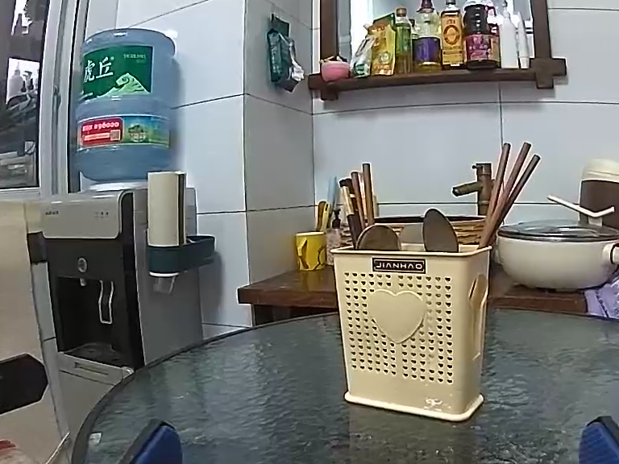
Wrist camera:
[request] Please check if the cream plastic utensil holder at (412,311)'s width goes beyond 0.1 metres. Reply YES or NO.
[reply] YES
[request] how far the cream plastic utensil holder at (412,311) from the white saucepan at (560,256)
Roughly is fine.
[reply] My estimate is 0.62 metres.
